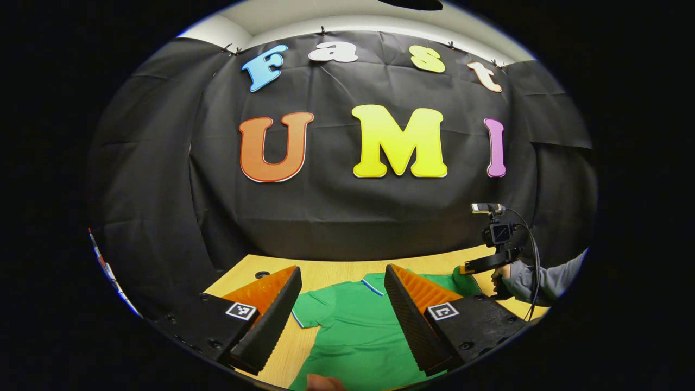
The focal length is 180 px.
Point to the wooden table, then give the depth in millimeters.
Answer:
(336, 269), 506 millimeters

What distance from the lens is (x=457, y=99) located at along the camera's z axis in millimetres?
509

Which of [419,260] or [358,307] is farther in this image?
[419,260]

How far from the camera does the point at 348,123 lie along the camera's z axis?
0.532 metres

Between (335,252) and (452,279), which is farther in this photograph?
(335,252)

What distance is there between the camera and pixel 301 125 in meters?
0.541

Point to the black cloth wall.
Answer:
[163, 178]

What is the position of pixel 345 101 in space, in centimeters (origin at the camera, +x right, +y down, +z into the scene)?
(-0.3, -38.7, 53.4)

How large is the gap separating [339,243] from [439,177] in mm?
424

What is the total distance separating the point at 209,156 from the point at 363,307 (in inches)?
29.53

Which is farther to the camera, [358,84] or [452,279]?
[358,84]

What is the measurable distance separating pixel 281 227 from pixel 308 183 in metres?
0.194

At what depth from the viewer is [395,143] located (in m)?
0.522

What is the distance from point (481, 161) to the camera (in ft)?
1.640

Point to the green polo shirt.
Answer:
[353,331]

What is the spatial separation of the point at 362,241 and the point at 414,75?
79.8cm

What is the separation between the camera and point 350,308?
318 millimetres

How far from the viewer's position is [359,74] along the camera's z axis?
0.531m

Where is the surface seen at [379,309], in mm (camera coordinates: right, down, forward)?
(72, 279, 302)

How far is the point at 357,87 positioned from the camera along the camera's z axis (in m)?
0.533

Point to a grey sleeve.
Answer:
[548,279]
